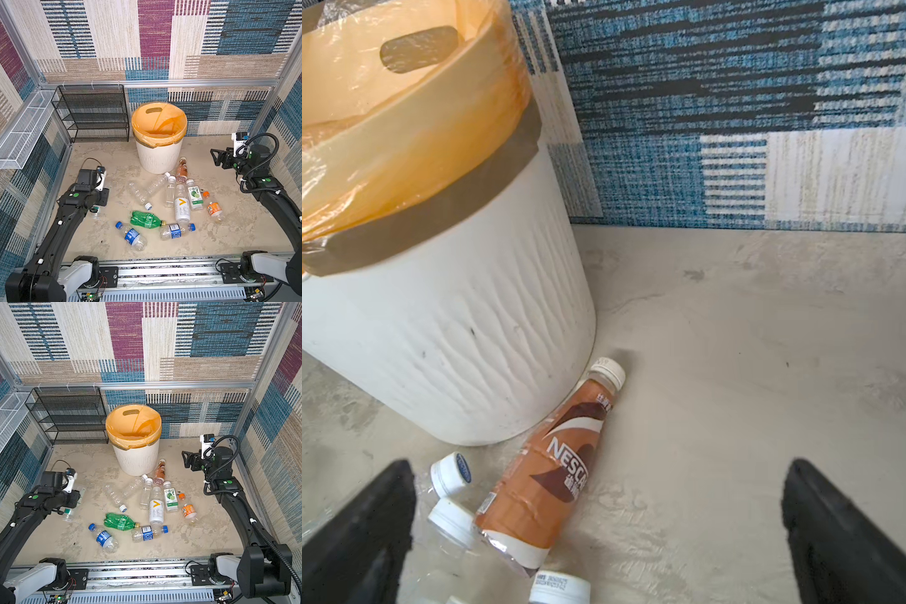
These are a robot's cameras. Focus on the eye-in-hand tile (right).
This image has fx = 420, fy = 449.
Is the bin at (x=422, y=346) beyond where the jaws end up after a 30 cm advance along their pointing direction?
No.
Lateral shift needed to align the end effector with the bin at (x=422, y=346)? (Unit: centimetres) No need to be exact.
left by 11
